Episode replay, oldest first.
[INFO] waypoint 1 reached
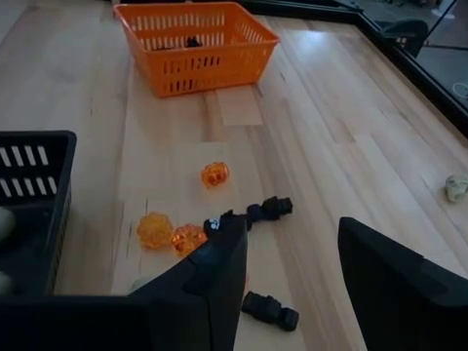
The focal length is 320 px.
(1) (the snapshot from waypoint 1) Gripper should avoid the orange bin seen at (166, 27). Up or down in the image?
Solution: Down
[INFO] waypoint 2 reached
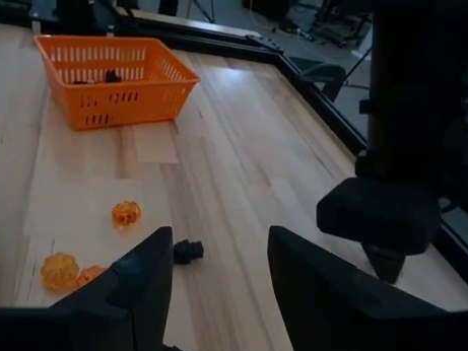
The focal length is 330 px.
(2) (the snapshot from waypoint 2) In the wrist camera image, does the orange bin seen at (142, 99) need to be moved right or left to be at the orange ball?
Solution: Left
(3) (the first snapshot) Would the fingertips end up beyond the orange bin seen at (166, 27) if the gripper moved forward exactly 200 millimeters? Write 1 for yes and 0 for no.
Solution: 0
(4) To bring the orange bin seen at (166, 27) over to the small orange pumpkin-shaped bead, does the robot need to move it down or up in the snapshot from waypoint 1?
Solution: Down
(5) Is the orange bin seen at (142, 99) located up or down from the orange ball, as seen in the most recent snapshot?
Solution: Up
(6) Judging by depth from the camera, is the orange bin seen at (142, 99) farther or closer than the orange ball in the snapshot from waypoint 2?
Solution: Farther
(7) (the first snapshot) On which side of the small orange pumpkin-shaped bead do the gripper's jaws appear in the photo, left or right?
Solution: Right
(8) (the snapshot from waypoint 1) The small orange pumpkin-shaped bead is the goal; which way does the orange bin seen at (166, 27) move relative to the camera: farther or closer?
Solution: Closer
